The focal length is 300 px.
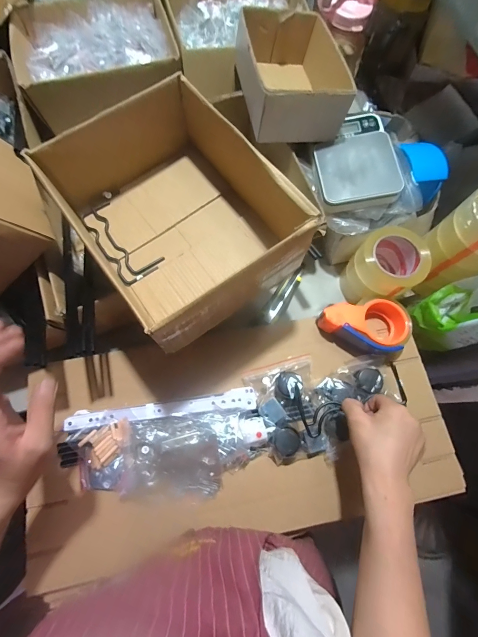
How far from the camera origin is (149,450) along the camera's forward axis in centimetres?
43.6

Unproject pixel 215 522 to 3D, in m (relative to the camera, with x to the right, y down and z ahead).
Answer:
(-0.035, 0.307, 0.445)

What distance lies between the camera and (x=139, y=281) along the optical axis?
461mm

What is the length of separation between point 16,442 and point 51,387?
0.06 metres

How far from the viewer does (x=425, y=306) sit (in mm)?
537

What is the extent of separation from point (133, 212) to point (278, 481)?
0.50m

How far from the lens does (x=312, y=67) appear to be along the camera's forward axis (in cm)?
67.2

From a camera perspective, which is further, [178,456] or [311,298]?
[311,298]

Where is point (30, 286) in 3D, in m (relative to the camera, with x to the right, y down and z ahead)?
(-0.324, -0.050, 0.461)

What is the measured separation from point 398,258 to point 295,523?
1.601 feet

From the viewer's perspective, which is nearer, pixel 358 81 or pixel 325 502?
pixel 325 502

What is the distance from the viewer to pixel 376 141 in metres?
0.57

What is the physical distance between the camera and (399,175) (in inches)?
21.36

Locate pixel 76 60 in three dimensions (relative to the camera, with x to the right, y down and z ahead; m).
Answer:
(-0.363, -0.578, 0.664)

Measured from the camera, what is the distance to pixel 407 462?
35.0cm

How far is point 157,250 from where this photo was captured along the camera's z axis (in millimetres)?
478

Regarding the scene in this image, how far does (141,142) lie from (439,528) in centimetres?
165.6

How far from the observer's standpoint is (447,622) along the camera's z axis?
1.12 meters

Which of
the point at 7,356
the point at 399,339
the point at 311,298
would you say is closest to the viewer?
the point at 7,356

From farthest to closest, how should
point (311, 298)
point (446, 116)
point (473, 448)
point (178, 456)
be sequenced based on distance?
point (473, 448) → point (446, 116) → point (311, 298) → point (178, 456)

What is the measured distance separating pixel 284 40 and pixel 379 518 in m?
0.84

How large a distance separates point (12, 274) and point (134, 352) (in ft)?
0.74

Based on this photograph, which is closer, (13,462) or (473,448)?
(13,462)
